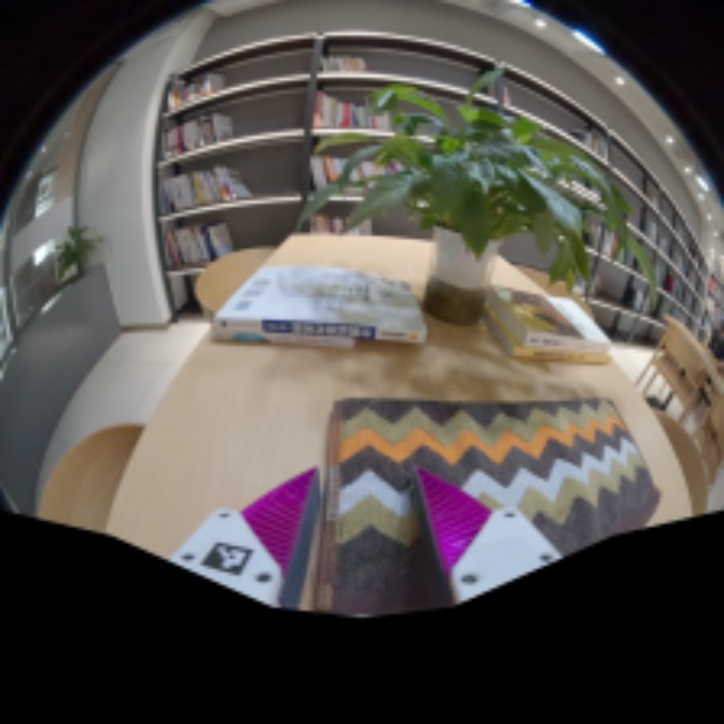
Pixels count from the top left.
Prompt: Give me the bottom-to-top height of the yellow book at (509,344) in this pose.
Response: It's 16 mm tall.

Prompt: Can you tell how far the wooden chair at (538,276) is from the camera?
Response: 776 mm from the camera.

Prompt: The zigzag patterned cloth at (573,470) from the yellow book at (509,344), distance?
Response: Straight line: 201 mm.

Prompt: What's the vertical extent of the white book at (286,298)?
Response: It's 38 mm tall.

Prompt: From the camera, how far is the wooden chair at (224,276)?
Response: The camera is 643 mm from the wooden chair at (224,276).

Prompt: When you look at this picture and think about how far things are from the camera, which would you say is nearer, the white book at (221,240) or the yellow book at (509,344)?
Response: The yellow book sits closer.

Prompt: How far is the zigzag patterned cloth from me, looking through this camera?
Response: I'd estimate 180 mm.

